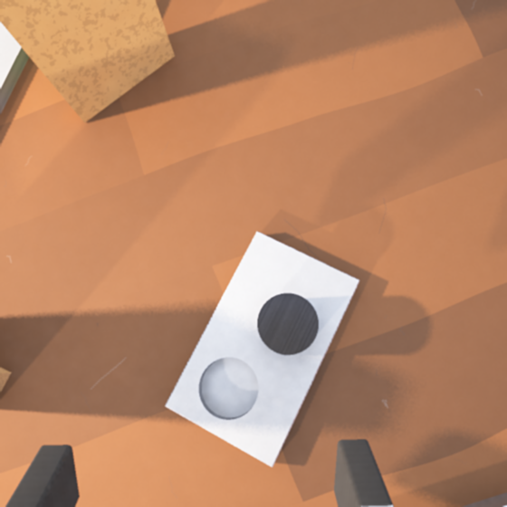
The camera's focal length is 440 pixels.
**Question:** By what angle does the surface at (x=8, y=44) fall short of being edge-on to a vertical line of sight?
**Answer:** Roughly 90°

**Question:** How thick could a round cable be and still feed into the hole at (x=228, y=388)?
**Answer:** Roughly 26 millimeters

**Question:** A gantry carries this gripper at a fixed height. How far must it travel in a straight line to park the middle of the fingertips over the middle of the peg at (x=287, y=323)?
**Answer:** Roughly 52 millimeters

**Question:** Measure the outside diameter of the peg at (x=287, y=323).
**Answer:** Roughly 25 millimeters

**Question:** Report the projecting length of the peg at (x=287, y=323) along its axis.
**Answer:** Roughly 20 millimeters

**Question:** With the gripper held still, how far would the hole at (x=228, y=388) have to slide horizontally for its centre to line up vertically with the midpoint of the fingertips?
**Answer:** Roughly 19 millimeters

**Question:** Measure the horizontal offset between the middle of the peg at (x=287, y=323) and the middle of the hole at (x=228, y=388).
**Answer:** Roughly 37 millimeters

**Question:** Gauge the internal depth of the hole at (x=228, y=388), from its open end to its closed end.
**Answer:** Roughly 8 millimeters

